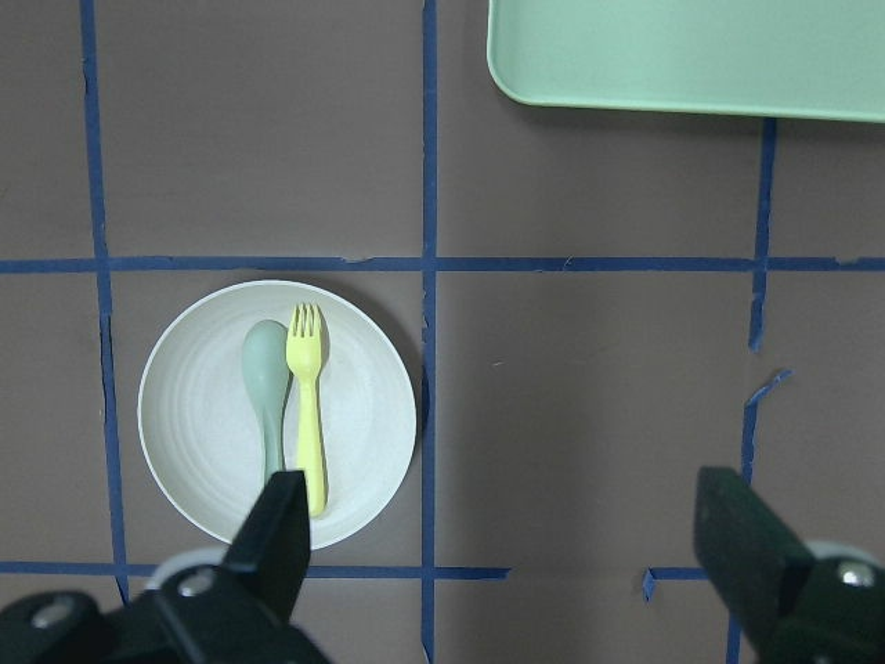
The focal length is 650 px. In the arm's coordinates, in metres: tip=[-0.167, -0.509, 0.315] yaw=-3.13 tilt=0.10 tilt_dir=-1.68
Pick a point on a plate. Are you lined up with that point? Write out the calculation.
Plate: at (194, 415)
Spot straight below the gripper: (474, 338)
Gap right in the picture ≈ -0.208 m
Gap up in the picture ≈ -0.055 m
Picture right, in the arm's axes = (cos(yaw), sin(yaw)) = (cos(-3.13), sin(-3.13)) = (-1.000, -0.012)
Picture up, in the arm's axes = (-sin(yaw), cos(yaw)) = (0.012, -1.000)
Move = gap right × picture right + gap up × picture up = -0.208 × (-1.000, -0.012) + (-0.055) × (0.012, -1.000) = (0.207, 0.057) m
New position = tip + move = (-0.167, -0.509) + (0.207, 0.057) = (0.040, -0.452) m
Length of the move = √(0.207² + 0.057²) = 0.215 m
Lined up (within 0.02 m)? 0.215 ≥ 0.02, so no
